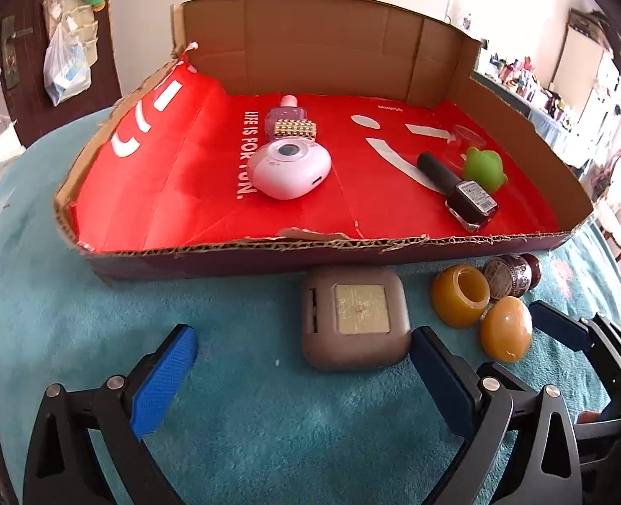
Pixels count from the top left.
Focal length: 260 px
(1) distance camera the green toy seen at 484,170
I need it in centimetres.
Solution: 17.8 cm
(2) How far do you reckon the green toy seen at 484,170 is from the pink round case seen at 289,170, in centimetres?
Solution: 16.8 cm
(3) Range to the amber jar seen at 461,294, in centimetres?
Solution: 11.6 cm
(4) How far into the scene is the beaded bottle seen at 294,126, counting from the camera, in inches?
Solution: 6.9 in
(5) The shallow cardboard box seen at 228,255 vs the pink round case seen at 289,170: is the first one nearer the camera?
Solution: Yes
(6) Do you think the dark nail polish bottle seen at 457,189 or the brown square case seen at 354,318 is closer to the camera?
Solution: The brown square case
